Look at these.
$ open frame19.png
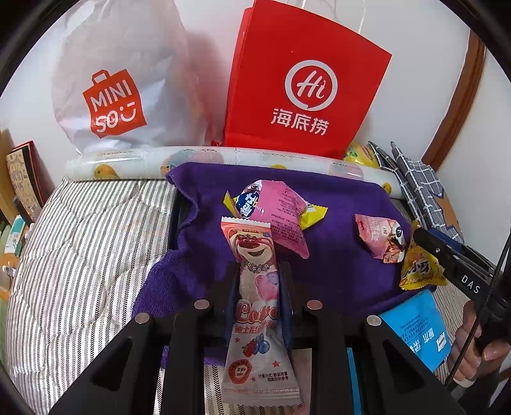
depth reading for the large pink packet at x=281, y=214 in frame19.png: 6.7 inches
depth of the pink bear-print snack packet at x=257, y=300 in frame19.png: 3.8 inches
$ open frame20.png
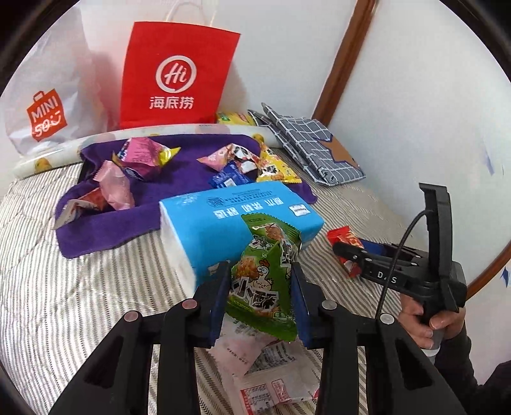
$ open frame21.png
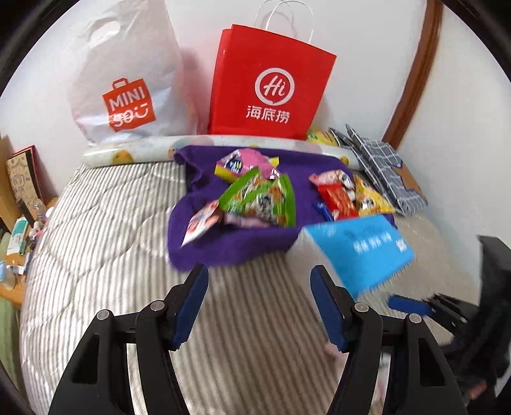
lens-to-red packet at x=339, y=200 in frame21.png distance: 10.8 inches
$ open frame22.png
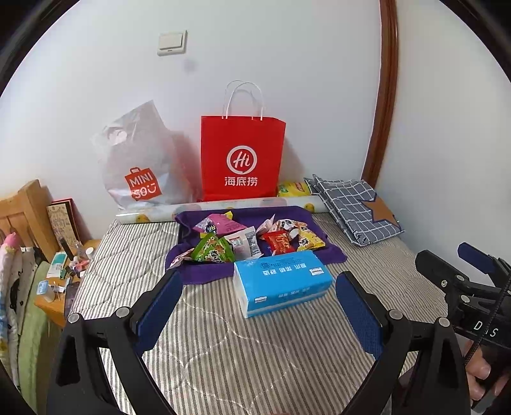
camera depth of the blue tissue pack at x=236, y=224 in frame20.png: 6.5 inches
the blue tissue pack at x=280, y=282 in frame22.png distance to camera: 11.7 inches
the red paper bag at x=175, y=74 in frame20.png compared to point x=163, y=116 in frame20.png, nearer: The red paper bag at x=175, y=74 in frame20.png
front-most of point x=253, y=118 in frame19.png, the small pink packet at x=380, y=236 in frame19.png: The small pink packet at x=380, y=236 in frame19.png
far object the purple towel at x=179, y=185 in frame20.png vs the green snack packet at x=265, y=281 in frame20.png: The purple towel
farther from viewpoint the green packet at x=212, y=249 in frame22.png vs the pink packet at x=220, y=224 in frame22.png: The pink packet
